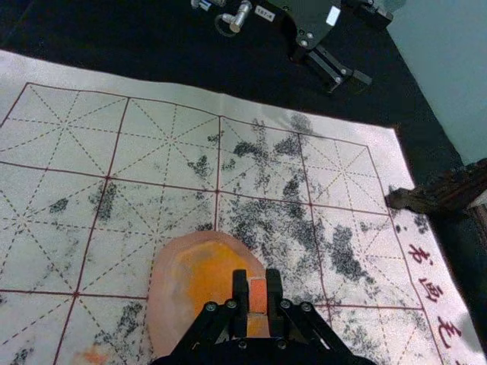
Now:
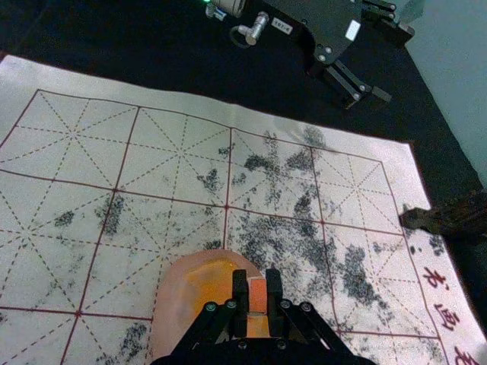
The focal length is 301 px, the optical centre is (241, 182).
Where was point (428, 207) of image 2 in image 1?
[412, 188]
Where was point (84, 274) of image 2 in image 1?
[80, 257]
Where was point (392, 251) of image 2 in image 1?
[378, 230]
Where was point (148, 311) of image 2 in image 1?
[143, 290]
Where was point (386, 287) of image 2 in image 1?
[373, 264]
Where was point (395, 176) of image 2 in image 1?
[380, 159]
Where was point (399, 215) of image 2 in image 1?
[384, 196]
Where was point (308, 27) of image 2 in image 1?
[290, 14]
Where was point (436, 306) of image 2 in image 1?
[420, 280]
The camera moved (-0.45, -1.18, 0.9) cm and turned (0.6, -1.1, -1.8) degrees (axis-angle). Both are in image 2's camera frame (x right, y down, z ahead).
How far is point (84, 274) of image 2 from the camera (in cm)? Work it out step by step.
In image 1: (80, 257)
Lens distortion: small
Corrected for the turn = (80, 257) rotated by (-0.6, 1.1, 1.8) degrees = (85, 255)
Shift in y = 255 − 274 = -19 px
Pixels from centre = 255 − 182 = 73 px
Depth = (focal length × move down − pixels from centre × move ahead) / shift = (301 × (-1.18) − 73 × 0.9) / (-19) = (-355.18 − 65.7) / (-19) = -420.88 / (-19) = 22.2 cm
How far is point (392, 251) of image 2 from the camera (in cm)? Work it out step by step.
In image 1: (378, 230)
Lens distortion: small
Corrected for the turn = (378, 230) rotated by (-0.6, 1.1, 1.8) degrees = (384, 238)
Shift in y = 238 − 251 = -13 px
Pixels from centre = 238 − 182 = 56 px
Depth = (focal length × move down − pixels from centre × move ahead) / shift = (301 × (-1.18) − 56 × 0.9) / (-13) = (-355.18 − 50.4) / (-13) = -405.58 / (-13) = 31.2 cm
